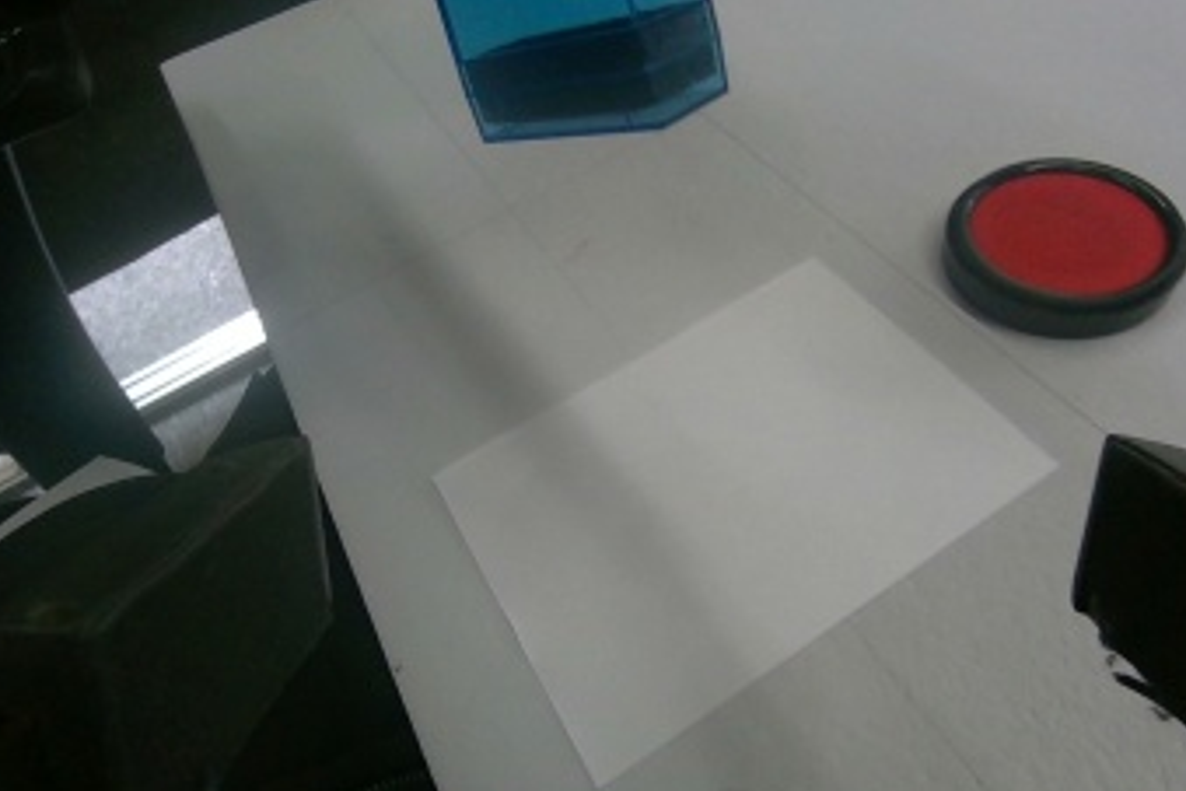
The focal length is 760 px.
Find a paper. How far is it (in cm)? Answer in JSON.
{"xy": [708, 505], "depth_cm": 21.7}
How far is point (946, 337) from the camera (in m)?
0.236
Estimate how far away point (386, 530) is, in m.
0.231
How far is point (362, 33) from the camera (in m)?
0.406
